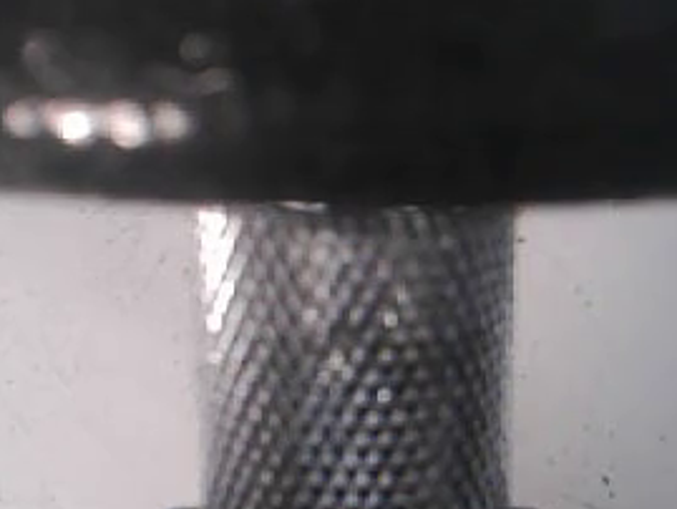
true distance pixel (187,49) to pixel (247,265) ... 2.6 cm
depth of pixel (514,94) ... 6.5 cm
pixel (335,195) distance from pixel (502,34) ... 1.2 cm
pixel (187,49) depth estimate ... 6.5 cm
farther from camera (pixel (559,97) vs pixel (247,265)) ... Pixel (247,265)
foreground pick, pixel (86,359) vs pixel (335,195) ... Pixel (335,195)
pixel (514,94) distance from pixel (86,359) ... 13.6 cm
